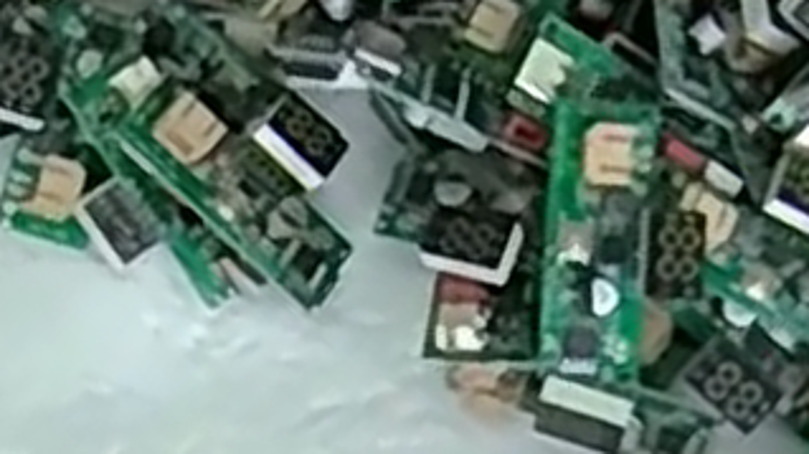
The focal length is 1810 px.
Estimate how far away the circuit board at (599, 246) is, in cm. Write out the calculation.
Edge pixels: (606, 99), (582, 379)
Actual size ≈ 3.9 cm
Size in pixels = √((606 − 582)² + (379 − 99)²) = 281 px
Depth = focal length × actual size ÷ size in pixels = 1810 × 3.9 ÷ 281 = 25.1 cm
